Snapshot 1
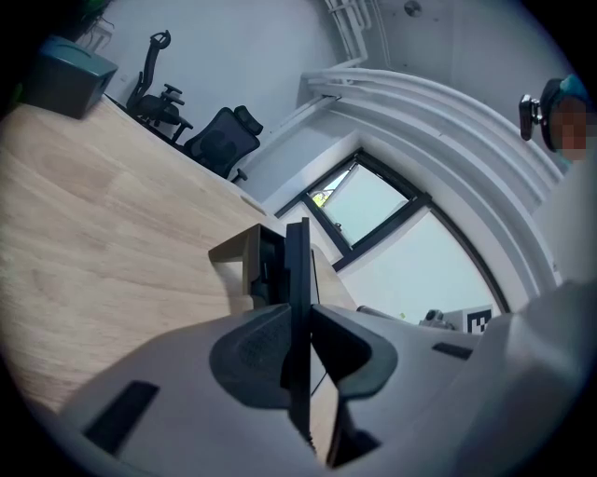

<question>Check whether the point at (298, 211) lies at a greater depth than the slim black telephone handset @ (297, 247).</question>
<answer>yes</answer>
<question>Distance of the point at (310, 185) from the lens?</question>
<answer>Estimated at 1503 millimeters.</answer>
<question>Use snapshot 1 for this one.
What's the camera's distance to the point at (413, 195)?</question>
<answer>The depth is 1004 millimeters.</answer>
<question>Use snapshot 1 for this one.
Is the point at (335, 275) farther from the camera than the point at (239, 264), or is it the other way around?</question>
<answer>The point at (335, 275) is the farther one.</answer>
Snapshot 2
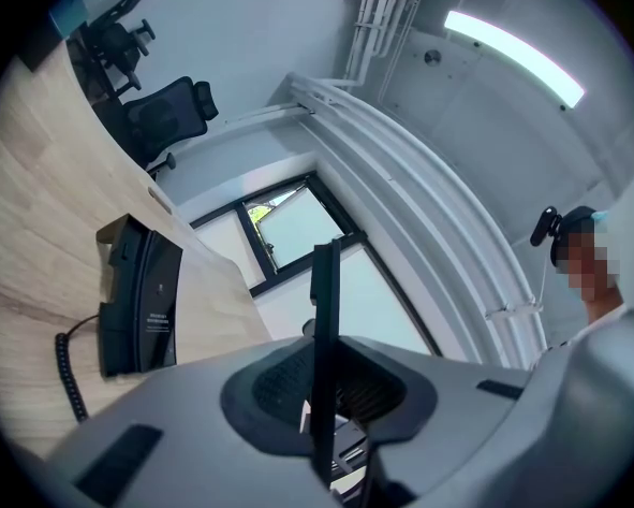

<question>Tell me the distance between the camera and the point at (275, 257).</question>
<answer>The point at (275, 257) sits about 1563 millimeters away.</answer>
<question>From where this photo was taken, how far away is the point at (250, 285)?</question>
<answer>The point at (250, 285) sits about 1216 millimeters away.</answer>
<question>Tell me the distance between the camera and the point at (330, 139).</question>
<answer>The camera is 1496 millimeters from the point at (330, 139).</answer>
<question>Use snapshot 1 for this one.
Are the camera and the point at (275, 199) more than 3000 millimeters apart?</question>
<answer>no</answer>
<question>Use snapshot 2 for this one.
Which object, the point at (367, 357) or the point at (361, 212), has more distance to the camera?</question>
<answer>That's the point at (361, 212).</answer>
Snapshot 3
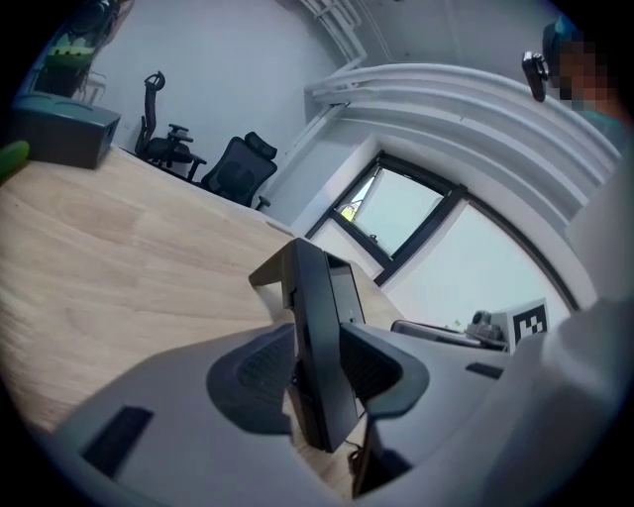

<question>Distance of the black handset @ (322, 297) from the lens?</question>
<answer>131 millimeters or so.</answer>
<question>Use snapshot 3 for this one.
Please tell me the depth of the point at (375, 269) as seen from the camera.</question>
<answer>I'd estimate 1166 millimeters.</answer>
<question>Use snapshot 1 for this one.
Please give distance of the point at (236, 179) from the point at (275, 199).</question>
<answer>The distance is about 524 millimeters.</answer>
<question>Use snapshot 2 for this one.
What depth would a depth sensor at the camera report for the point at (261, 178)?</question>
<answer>Approximately 1381 millimeters.</answer>
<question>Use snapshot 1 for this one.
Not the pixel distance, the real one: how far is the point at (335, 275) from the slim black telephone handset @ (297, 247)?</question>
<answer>Roughly 755 millimeters in a straight line.</answer>
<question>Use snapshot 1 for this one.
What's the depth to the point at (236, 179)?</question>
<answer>I'd estimate 978 millimeters.</answer>
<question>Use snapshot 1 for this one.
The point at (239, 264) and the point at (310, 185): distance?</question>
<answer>Close to 1449 millimeters.</answer>
